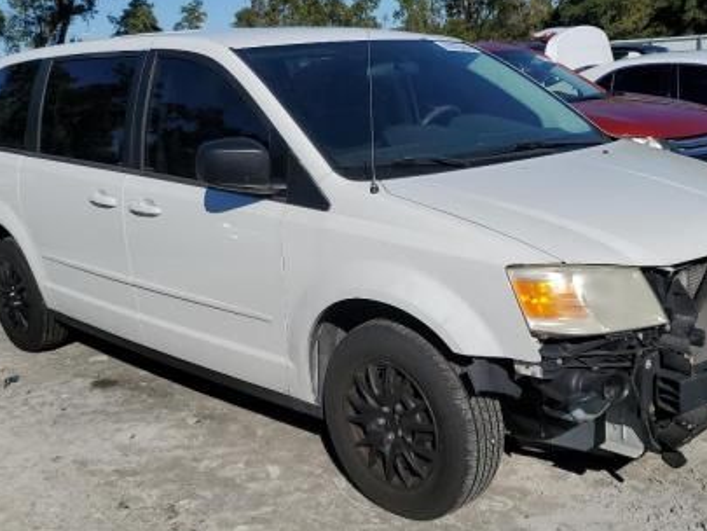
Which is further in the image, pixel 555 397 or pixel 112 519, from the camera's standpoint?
pixel 112 519

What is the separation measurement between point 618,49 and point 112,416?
57.6 feet

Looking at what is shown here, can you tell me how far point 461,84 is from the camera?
429 centimetres

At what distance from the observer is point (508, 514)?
3.45 m

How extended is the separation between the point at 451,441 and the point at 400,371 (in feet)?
0.98

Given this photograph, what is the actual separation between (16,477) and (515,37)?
32.0 metres

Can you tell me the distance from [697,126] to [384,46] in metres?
4.27

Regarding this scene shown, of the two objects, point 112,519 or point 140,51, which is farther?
point 140,51

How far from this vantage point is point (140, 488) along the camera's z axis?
3.89 m

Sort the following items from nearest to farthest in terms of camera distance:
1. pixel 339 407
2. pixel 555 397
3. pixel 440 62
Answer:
pixel 555 397
pixel 339 407
pixel 440 62

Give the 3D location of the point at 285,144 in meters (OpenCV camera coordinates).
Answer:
(-0.26, -0.47, 3.60)

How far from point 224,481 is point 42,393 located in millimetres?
1630

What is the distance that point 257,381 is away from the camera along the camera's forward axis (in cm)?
391

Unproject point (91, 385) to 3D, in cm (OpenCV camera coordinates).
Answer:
(-142, 65, 511)

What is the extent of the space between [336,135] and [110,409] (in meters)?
2.02

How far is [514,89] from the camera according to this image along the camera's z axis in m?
4.48

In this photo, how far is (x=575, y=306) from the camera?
2.91 m

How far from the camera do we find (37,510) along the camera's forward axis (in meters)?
3.76

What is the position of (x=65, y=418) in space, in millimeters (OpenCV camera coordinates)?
(-1431, 760, 4687)

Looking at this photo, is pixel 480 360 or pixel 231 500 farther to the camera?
pixel 231 500

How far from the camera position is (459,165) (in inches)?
142

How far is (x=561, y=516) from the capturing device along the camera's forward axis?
11.2ft

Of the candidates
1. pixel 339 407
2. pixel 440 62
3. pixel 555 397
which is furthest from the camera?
pixel 440 62
